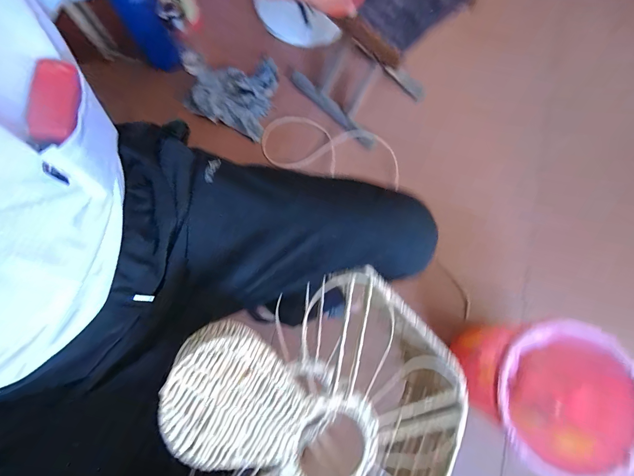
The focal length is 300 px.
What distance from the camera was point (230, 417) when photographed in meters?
0.294

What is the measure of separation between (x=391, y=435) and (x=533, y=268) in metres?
0.739

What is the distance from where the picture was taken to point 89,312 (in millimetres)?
297

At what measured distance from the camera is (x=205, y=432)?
0.285 m

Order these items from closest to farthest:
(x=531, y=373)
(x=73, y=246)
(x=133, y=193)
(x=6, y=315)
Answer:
(x=6, y=315), (x=73, y=246), (x=133, y=193), (x=531, y=373)

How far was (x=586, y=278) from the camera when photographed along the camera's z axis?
30.57 inches

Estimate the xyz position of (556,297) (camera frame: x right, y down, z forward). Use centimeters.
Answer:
(65.6, 16.2, 82.9)

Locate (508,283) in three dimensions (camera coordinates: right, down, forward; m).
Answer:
(0.565, 0.134, 0.892)

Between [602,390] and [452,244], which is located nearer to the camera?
[602,390]

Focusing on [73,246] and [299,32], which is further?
[299,32]

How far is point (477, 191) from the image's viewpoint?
2.662ft

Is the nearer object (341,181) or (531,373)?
(341,181)

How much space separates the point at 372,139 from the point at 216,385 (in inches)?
28.67

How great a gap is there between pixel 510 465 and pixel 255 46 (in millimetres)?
1442

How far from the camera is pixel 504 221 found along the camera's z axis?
827mm

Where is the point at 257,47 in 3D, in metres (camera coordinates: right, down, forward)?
(-0.194, -0.626, 0.993)

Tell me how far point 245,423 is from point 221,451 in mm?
30

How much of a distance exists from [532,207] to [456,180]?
0.637 feet

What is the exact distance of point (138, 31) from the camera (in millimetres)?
787

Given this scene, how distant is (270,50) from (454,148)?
0.674 metres

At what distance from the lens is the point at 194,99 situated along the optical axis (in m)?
0.821

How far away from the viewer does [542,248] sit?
81.4 centimetres

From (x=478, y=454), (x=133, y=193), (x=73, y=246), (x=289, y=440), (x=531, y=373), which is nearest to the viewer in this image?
(x=73, y=246)
